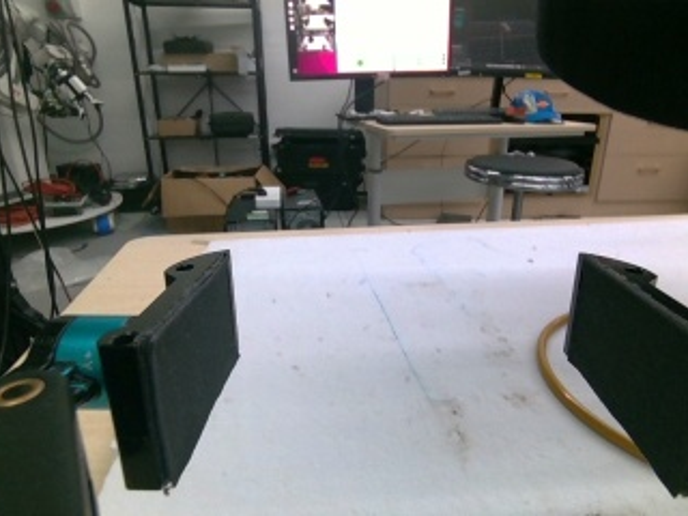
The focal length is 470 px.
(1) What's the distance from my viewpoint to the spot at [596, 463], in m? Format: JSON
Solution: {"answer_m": 0.186}
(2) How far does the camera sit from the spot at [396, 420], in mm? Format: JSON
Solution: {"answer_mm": 213}
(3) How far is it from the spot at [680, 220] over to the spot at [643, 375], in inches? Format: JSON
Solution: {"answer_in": 21.4}
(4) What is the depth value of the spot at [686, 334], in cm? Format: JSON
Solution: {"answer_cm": 6.9}
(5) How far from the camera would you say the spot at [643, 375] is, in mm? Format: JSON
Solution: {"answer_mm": 78}
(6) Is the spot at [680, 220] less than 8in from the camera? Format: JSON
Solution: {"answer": false}
